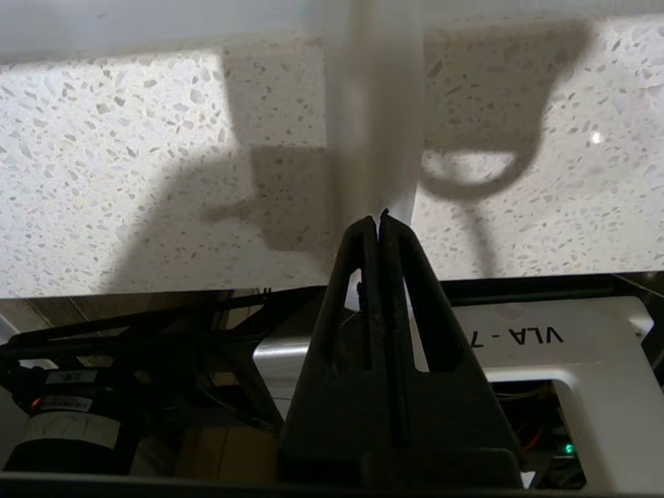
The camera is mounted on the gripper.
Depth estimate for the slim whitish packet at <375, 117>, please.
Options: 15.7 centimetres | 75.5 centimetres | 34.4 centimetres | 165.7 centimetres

15.7 centimetres

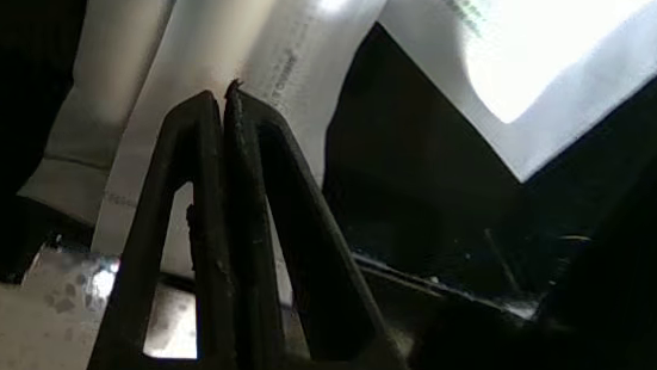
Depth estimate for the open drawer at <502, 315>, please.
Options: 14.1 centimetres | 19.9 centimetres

19.9 centimetres

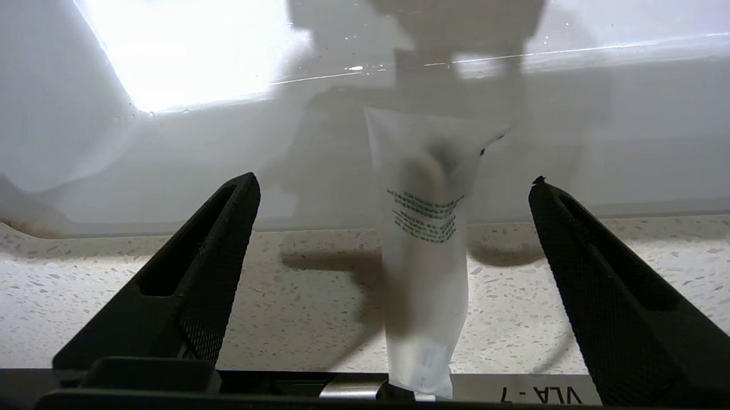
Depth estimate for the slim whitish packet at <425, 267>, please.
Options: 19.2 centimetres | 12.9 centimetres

12.9 centimetres

